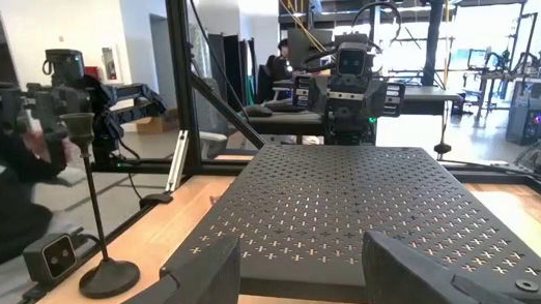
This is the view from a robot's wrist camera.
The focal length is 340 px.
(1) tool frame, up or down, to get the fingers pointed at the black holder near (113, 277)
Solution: down
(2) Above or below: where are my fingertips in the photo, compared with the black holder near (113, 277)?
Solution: above
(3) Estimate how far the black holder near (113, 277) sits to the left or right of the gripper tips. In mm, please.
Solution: left: 206 millimeters
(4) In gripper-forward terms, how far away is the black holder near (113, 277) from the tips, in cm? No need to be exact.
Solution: roughly 25 centimeters
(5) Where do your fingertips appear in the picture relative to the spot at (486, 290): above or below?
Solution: above
